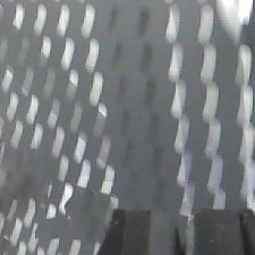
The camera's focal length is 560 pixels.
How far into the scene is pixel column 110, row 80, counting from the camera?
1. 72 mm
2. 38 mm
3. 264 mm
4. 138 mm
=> 3
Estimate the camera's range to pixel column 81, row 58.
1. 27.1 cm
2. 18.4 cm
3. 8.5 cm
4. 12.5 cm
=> 1
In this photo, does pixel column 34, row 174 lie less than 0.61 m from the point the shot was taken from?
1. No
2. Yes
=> 2
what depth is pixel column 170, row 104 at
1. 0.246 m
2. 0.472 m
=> 1
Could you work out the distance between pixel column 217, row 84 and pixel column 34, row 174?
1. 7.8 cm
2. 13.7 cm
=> 2
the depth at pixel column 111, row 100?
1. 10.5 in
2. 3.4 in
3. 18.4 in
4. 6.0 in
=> 1
